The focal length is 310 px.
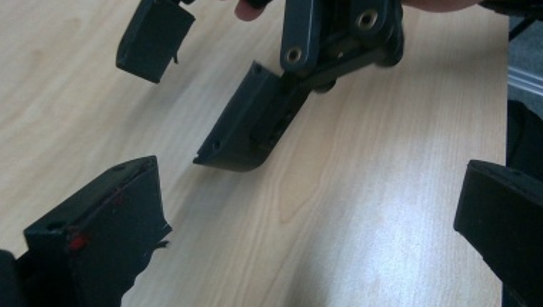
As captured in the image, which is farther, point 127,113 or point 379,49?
point 127,113

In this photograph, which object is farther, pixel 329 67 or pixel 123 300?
pixel 123 300

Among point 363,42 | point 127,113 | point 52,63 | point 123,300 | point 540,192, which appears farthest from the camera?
point 52,63

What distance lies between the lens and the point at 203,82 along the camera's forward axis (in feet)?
0.767

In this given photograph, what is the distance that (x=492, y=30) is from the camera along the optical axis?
0.907 ft

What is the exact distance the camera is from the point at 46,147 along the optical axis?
20.2cm

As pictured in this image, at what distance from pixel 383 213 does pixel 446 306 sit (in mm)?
58

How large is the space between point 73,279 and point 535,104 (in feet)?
4.042

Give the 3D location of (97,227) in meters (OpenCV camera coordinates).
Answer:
(-0.034, 0.014, 0.061)

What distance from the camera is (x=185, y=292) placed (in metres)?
0.161

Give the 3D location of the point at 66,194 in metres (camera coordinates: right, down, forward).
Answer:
(-0.122, 0.025, 0.186)

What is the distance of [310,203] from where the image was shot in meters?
0.188

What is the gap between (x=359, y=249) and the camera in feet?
0.572

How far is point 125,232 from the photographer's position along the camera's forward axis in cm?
6.9

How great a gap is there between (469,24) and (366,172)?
0.194 meters

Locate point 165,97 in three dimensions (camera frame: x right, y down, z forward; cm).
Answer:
(-7.6, -4.0, 22.5)

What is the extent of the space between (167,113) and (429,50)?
21.8 centimetres

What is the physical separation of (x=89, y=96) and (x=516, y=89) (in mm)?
1183

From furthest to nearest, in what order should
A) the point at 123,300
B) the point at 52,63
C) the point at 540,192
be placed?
the point at 52,63
the point at 123,300
the point at 540,192

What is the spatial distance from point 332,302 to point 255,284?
4.2 centimetres

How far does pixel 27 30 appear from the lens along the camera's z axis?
256 mm

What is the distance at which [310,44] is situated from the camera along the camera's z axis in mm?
94

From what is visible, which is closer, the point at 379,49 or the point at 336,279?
the point at 379,49
